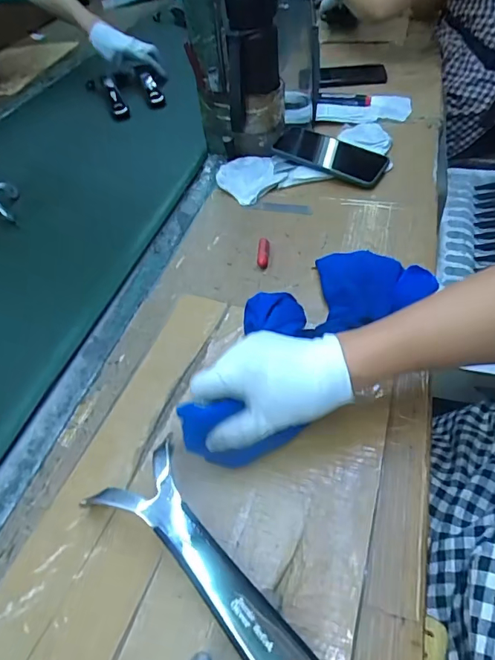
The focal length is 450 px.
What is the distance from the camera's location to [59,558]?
1.103 feet

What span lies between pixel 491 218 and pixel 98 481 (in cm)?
83.9

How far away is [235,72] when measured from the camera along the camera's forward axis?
615mm

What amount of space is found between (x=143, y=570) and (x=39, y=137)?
88.3 centimetres

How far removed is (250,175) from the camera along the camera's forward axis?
0.657 metres

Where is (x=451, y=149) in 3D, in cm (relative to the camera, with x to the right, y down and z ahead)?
(45.9, -40.5, 101.5)

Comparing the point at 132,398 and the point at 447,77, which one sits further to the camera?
the point at 447,77

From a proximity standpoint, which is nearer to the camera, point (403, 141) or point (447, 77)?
point (403, 141)

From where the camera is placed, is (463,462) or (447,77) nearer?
(463,462)

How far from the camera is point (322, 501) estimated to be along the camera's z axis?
35.0 cm

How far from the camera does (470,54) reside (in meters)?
0.916

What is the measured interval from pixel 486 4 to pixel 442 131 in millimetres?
368

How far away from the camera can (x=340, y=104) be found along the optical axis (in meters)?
0.804

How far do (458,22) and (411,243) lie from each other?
2.169 ft

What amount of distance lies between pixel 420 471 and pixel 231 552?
0.162 m

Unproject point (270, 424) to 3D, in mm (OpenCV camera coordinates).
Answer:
(17, 72, 341)

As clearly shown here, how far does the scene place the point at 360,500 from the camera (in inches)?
13.65

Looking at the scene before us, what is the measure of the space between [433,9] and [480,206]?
1.633 feet

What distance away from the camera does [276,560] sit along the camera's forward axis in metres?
0.323

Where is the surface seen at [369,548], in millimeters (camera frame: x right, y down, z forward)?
(87, 157, 325)

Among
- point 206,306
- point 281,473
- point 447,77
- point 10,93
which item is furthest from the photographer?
point 10,93

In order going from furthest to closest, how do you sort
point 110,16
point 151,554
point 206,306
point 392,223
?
1. point 110,16
2. point 392,223
3. point 206,306
4. point 151,554

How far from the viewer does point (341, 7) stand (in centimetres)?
108.9
